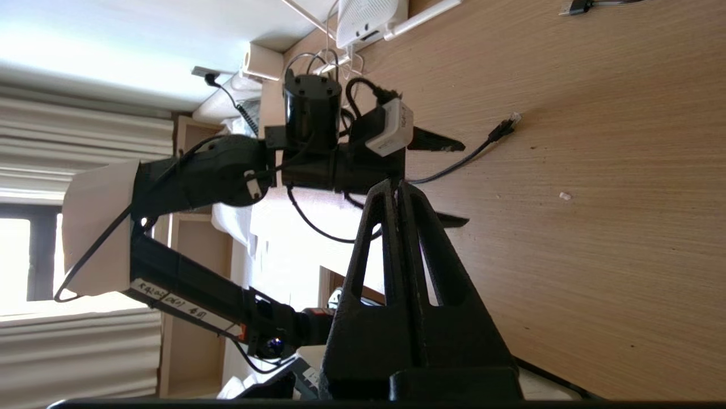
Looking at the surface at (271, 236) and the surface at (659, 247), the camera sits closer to the surface at (659, 247).
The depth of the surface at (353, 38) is 66.4 centimetres.
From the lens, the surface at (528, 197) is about 39.5 centimetres away.
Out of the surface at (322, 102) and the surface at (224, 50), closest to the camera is the surface at (322, 102).
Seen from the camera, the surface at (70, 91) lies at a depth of 183.7 centimetres.
